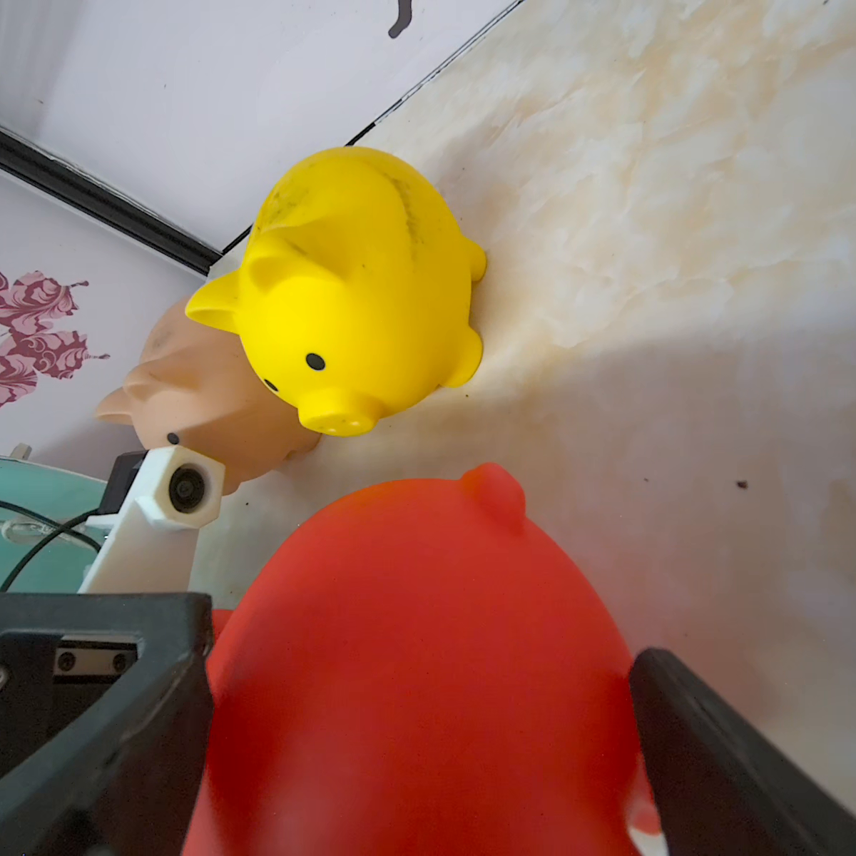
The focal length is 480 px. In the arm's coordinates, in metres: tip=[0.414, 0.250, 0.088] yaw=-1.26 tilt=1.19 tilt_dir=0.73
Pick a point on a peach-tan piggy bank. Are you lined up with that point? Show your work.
Peach-tan piggy bank: at (200, 400)
Spot straight below the gripper: (426, 685)
Error right in the image ≈ -0.161 m
Error up in the image ≈ 0.132 m
Image right, in the arm's axes = (cos(yaw), sin(yaw)) = (cos(-1.26), sin(-1.26)) = (0.306, -0.952)
Image up, in the arm's axes = (-sin(yaw), cos(yaw)) = (0.952, 0.306)
Move = error right × image right + error up × image up = -0.161 × (0.306, -0.952) + 0.132 × (0.952, 0.306) = (0.076, 0.194) m
Goal = tip + move = (0.414, 0.250) + (0.076, 0.194) = (0.490, 0.444) m
Distance to move = √(0.076² + 0.194²) = 0.208 m
Lined up (within 0.02 m)? 0.208 ≥ 0.02, so no
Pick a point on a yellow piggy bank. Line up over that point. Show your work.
Yellow piggy bank: at (355, 297)
Spot straight below the gripper: (426, 685)
Error right in the image ≈ -0.034 m
Error up in the image ≈ 0.119 m
Image right, in the arm's axes = (cos(yaw), sin(yaw)) = (cos(-1.26), sin(-1.26)) = (0.306, -0.952)
Image up, in the arm's axes = (-sin(yaw), cos(yaw)) = (0.952, 0.306)
Move = error right × image right + error up × image up = -0.034 × (0.306, -0.952) + 0.119 × (0.952, 0.306) = (0.103, 0.069) m
Goal = tip + move = (0.414, 0.250) + (0.103, 0.069) = (0.517, 0.319) m
Distance to move = √(0.103² + 0.069²) = 0.124 m
Lined up already (within 0.02 m)? 0.124 ≥ 0.02, so no
